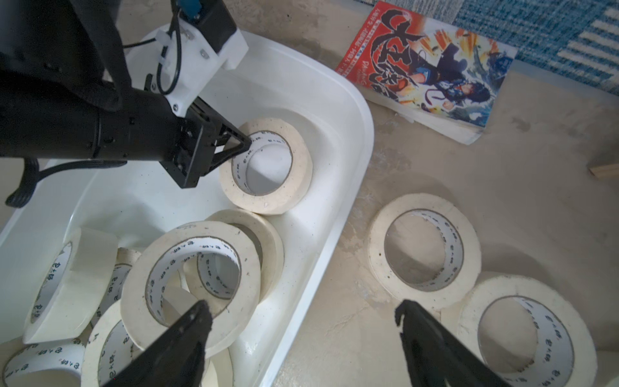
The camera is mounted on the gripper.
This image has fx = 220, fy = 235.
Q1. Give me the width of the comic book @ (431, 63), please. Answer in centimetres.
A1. 20.5 cm.

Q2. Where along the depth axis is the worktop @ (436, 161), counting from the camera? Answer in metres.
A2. 0.290 m.

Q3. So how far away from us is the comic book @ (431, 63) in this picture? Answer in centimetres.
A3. 30.2 cm.

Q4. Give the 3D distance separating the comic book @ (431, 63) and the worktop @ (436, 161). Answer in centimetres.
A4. 12.9 cm.

